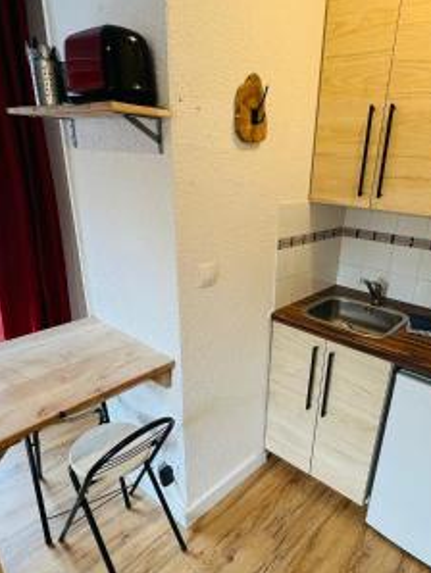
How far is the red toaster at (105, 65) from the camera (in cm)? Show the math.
Endpoints: (63, 64), (155, 64)
Real size ≈ 26.0 cm
Size in pixels = 155 − 63 = 92 px
Focal length ≈ 390 px
Distance from the camera = focal length × real size / size in pixels = 390 × 26.0 / 92 = 110.2 cm
